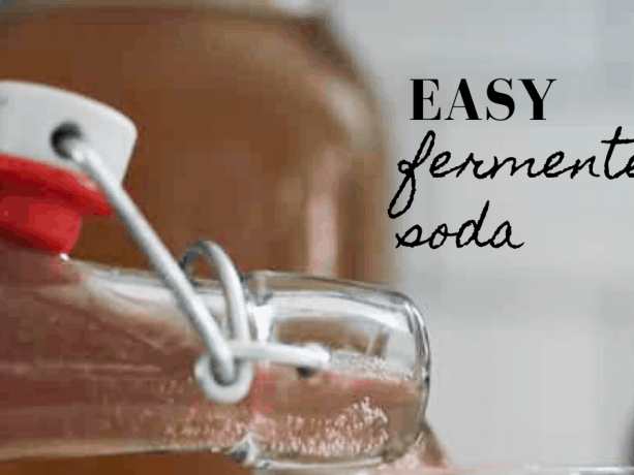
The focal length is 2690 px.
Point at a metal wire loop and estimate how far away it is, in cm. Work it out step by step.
Location: (218, 346)
Endpoints: (59, 126), (307, 369)
Apparent size = sqrt((307 - 59)^2 + (369 - 126)^2) = 347 px
True size ≈ 5.7 cm
Depth = focal length * true size / apparent size = 2690 * 5.7 / 347 = 44.2 cm
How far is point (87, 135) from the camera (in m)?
0.443
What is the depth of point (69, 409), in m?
0.468
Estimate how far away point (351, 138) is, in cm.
62.8
